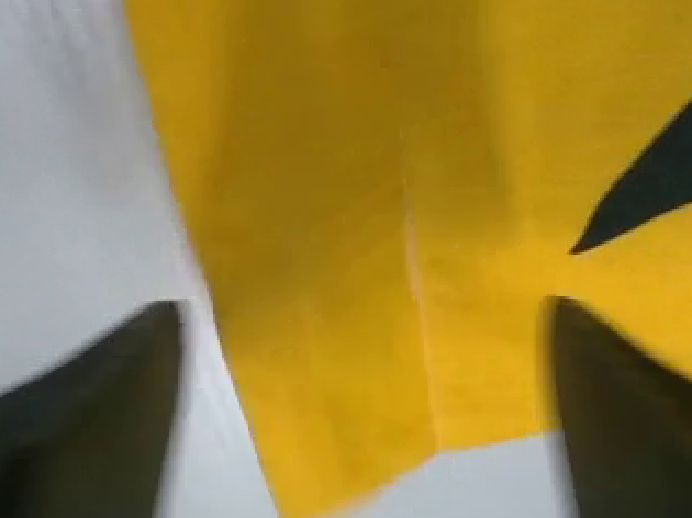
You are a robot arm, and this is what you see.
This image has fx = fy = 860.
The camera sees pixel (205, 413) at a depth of 22.4 cm.
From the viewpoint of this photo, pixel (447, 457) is 23.2 cm away.
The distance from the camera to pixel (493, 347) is 19.5 cm.
